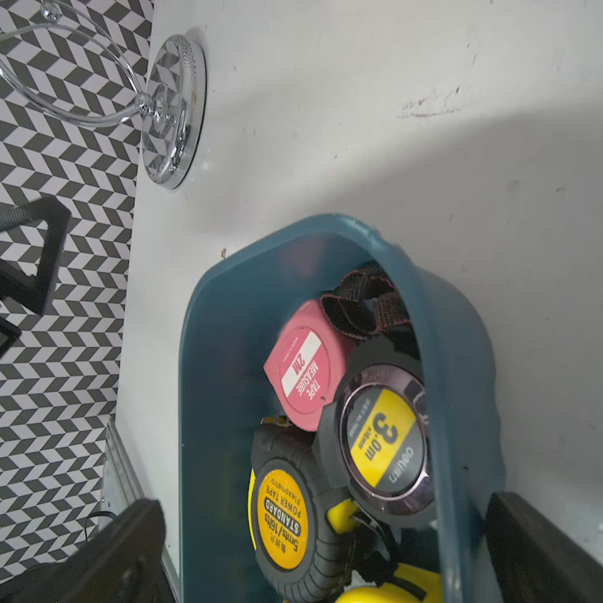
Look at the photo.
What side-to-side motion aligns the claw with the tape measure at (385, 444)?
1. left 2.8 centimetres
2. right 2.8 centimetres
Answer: 2.
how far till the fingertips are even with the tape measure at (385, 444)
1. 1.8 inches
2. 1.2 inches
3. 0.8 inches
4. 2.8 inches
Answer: 2.
